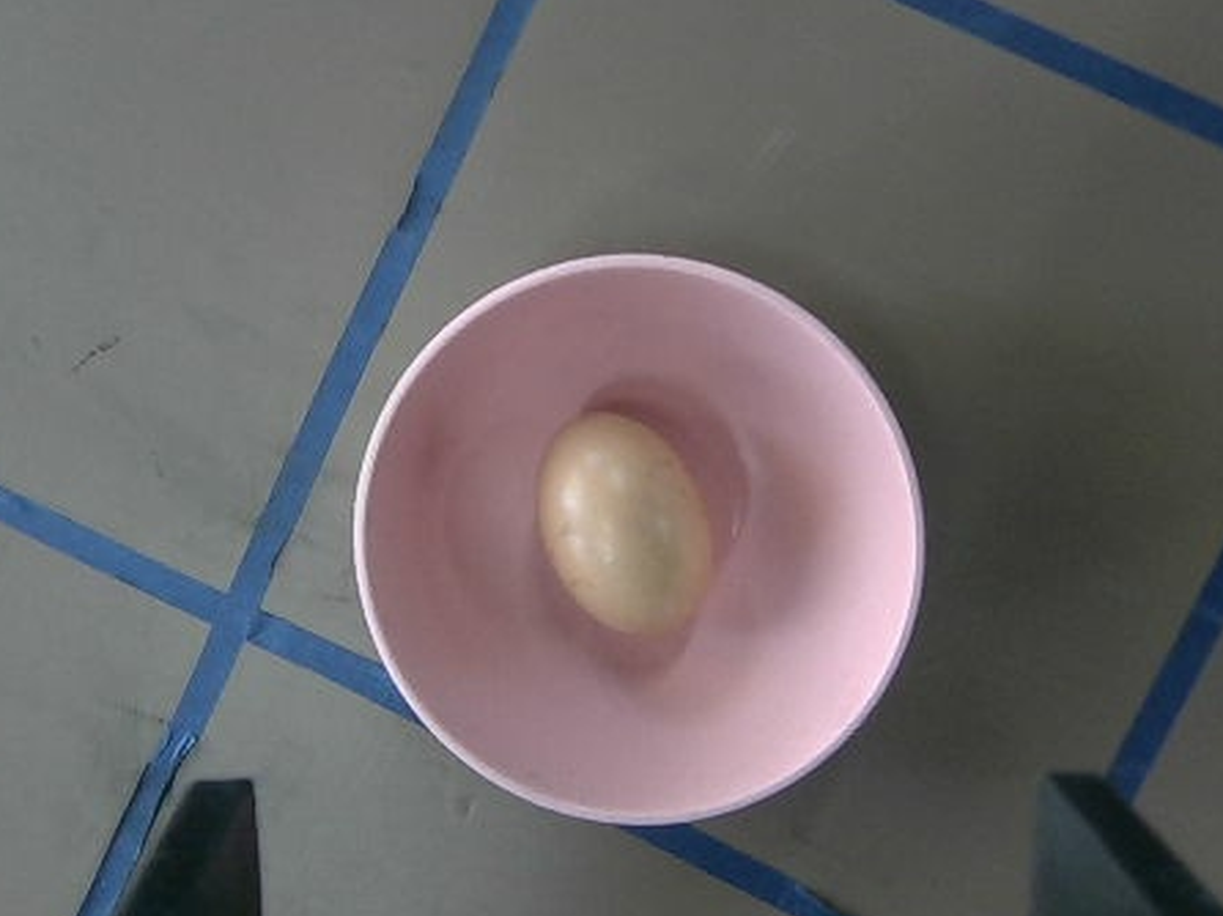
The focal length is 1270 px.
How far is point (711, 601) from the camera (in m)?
0.344
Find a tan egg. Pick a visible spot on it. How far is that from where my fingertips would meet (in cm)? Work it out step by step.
Where the fingertips would meet: pixel (637, 805), depth ≈ 16.0 cm
Tan egg: pixel (621, 503), depth ≈ 33.3 cm
Ahead = object depth − fingertip depth = 33.3 − 16.0 = 17.3 cm
Right of the fingertips ≈ 0.8 cm
Down from the fingertips ≈ -1.7 cm
Total distance = √(ahead² + right² + down²) = √(17.3² + 0.8² + (-1.7)²) = 17.4 cm
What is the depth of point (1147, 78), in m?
0.337
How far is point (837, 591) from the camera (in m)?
0.319
